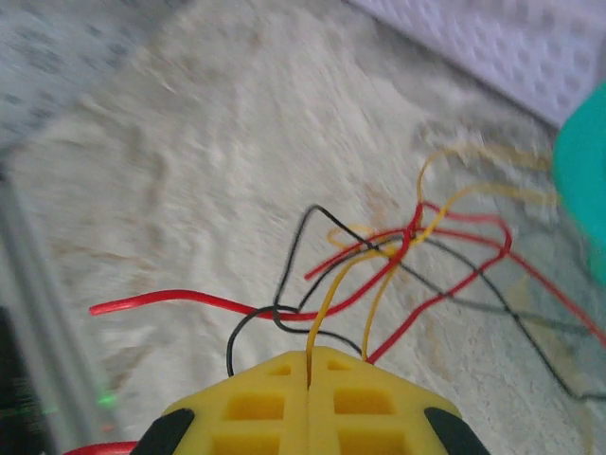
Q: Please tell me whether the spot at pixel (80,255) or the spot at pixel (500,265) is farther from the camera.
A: the spot at pixel (80,255)
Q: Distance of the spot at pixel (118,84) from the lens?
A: about 37.3 centimetres
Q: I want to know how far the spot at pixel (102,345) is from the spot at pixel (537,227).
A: about 28.9 centimetres
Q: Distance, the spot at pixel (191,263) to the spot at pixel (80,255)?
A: about 10.6 centimetres
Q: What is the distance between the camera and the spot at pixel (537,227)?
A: about 20.5 centimetres
